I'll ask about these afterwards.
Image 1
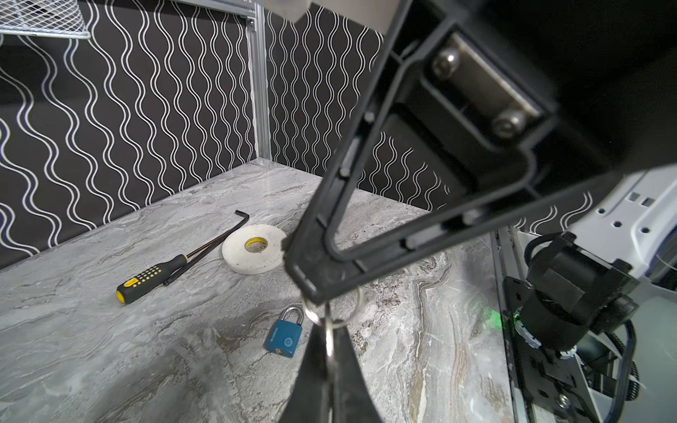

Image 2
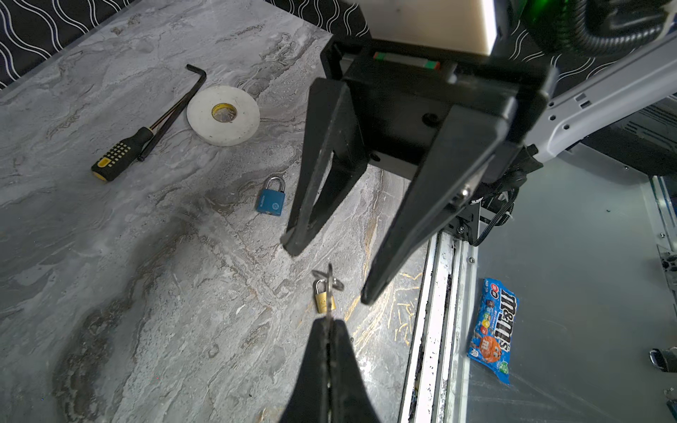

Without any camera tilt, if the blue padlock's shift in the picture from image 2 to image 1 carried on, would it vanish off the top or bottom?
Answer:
bottom
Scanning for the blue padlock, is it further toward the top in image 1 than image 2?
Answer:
no
